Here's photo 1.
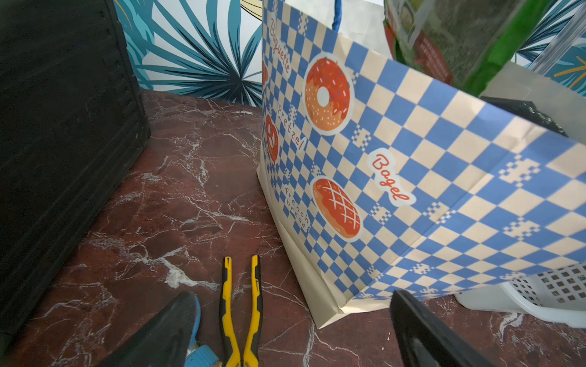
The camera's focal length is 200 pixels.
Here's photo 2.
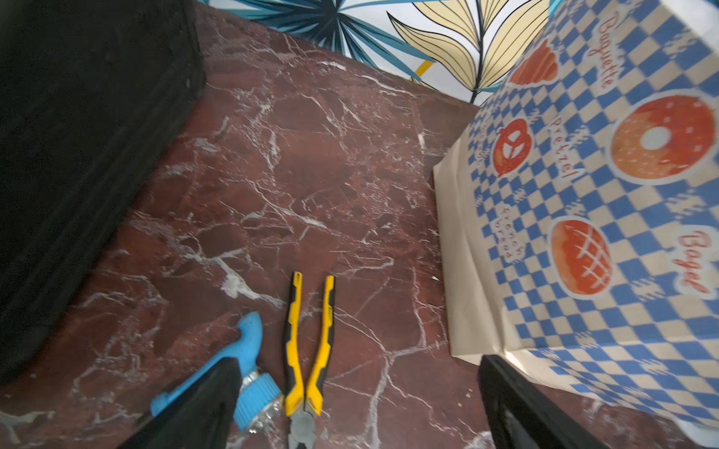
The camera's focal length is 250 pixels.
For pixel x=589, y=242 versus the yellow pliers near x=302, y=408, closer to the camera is pixel x=589, y=242.
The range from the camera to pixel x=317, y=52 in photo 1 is 13.3 cm.
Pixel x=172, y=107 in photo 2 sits 28.6 cm from the camera.
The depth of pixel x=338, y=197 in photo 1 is 15.7 cm.
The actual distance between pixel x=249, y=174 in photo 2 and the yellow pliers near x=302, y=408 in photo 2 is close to 25.7 cm.
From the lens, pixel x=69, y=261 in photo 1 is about 25.2 cm away.
